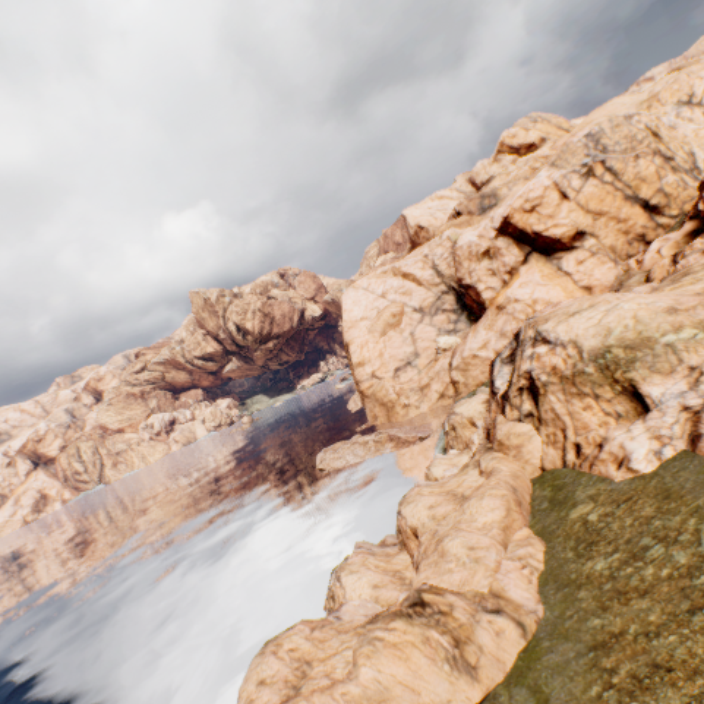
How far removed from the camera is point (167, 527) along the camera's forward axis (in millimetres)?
55550

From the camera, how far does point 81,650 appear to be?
3117cm

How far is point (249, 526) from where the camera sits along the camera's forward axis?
43227mm

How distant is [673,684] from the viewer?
435 inches

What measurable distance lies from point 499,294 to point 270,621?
4717cm

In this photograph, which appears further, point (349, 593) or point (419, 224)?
point (419, 224)

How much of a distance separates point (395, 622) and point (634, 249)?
184 ft

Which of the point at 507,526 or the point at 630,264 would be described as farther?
the point at 630,264

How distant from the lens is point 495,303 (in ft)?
195

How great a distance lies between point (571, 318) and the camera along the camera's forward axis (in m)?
25.5

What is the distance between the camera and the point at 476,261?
62788 mm

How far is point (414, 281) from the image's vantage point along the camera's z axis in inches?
2779

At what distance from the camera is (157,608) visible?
3317 centimetres

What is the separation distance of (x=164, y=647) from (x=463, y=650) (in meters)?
22.0

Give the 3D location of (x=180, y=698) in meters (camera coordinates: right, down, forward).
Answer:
(-8.56, 17.35, 21.52)

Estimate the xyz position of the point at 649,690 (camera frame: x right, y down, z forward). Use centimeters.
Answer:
(706, 812, 1123)

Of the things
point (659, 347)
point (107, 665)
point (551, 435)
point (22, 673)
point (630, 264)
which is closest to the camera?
point (659, 347)

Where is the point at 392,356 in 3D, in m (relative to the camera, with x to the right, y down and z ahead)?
(5.63, 0.89, 68.27)

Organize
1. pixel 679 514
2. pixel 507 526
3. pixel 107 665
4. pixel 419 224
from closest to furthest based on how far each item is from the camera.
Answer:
pixel 679 514
pixel 507 526
pixel 107 665
pixel 419 224

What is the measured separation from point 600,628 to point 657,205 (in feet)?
183

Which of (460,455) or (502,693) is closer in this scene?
(502,693)

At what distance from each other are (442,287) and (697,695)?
201 ft

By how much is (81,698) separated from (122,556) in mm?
28414
